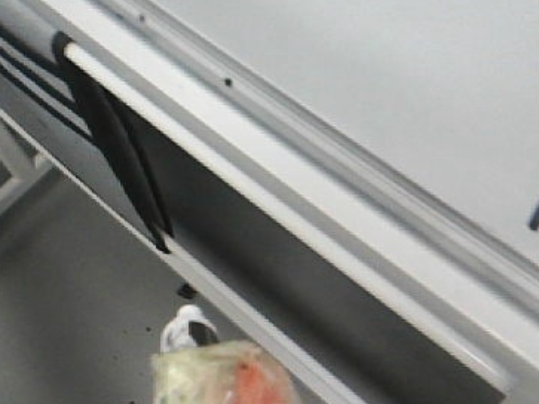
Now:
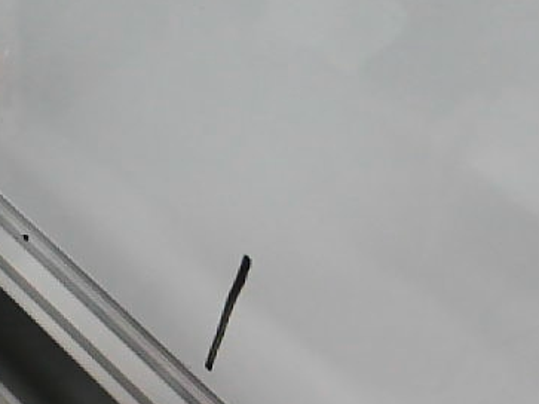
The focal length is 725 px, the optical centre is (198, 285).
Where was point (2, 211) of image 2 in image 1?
[194, 52]
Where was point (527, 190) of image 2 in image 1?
out of view
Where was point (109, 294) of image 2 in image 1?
[356, 141]
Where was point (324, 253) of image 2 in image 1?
out of view
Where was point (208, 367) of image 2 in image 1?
[533, 228]
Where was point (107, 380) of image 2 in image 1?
[351, 263]
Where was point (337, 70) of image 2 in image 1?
out of view
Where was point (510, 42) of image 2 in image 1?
out of view
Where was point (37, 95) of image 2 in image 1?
out of view
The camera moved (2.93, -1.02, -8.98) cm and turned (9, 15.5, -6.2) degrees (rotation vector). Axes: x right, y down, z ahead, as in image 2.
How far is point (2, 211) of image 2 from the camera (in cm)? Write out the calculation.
Match in image 1: (194, 52)
Lens distortion: small
With the camera's turn undone = (194, 52) rotated by (-9, -15.5, 6.2) degrees = (16, 158)
Shift in y = 158 - 211 = -53 px
Pixels from centre = 158 - 285 = -127 px
Depth = (focal length * move down - pixels from centre * move ahead) / shift = (725 * (-1.02) - (-127) * (-8.98)) / (-53) = (-739.5 - 1140.46) / (-53) = -1879.96 / (-53) = 35.5 cm
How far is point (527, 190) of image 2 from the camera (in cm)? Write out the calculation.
Match in image 1: out of view, so can't triangulate
Estimated depth ~ 14.7 cm
